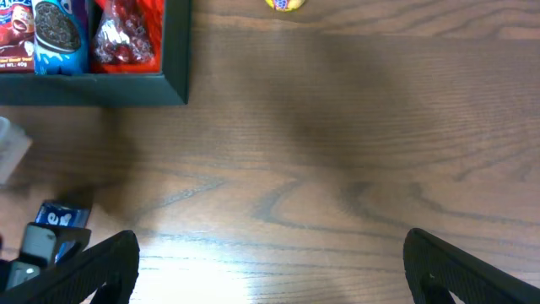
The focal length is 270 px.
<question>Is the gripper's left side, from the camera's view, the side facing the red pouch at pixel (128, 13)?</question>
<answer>Yes</answer>
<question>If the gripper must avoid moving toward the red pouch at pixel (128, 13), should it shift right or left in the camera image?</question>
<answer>Right</answer>
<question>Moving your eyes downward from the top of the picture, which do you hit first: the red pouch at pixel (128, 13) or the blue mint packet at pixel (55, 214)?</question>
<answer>The red pouch</answer>
